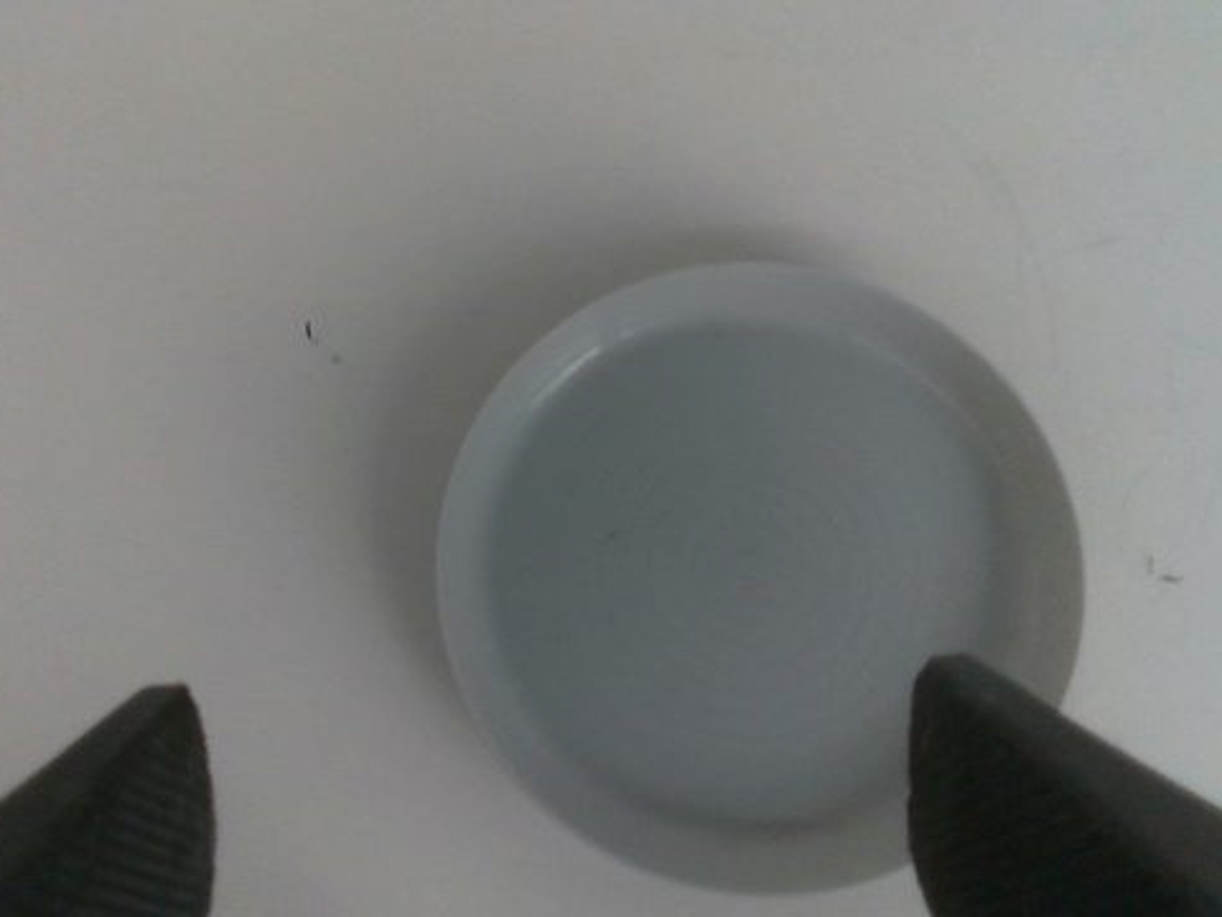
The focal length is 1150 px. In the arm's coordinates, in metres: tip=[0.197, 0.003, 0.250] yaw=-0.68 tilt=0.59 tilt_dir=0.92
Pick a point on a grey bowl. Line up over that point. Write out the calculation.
Grey bowl: at (759, 574)
Where the gripper would land: (583, 717)
Gap right in the picture ≈ 0.054 m
Gap up in the picture ≈ 0.038 m
Picture right, in the arm's axes = (cos(yaw), sin(yaw)) = (cos(-0.68), sin(-0.68)) = (0.778, -0.629)
Picture up, in the arm's axes = (-sin(yaw), cos(yaw)) = (0.629, 0.778)
Move = gap right * picture right + gap up * picture up = 0.054 * (0.778, -0.629) + 0.038 * (0.629, 0.778) = (0.066, -0.004) m
Target = tip + move = (0.197, 0.003) + (0.066, -0.004) = (0.263, -0.001) m
Length of the move = sqrt(0.066^2 + (-0.004)^2) = 0.066 m
Lined up before the move (within 0.02 m)? 0.066 >= 0.02, so no
